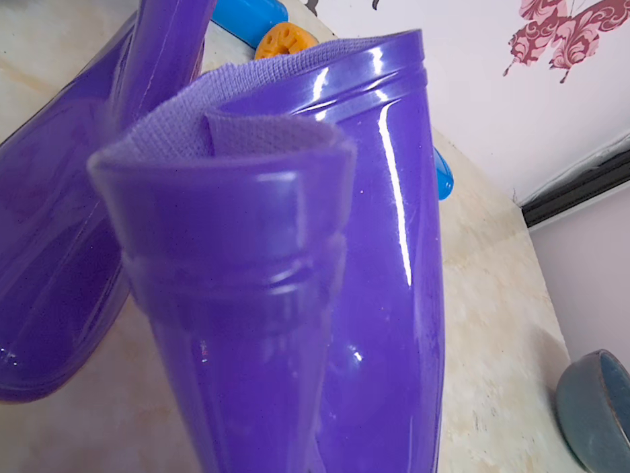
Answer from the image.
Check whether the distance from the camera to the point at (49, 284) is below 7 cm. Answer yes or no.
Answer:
no
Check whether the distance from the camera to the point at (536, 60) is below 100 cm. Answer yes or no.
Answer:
yes
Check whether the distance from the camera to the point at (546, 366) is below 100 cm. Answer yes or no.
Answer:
yes
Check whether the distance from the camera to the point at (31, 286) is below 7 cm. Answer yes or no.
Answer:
no
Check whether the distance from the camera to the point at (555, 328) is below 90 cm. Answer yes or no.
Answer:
yes
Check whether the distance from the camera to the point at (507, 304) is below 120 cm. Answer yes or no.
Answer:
yes
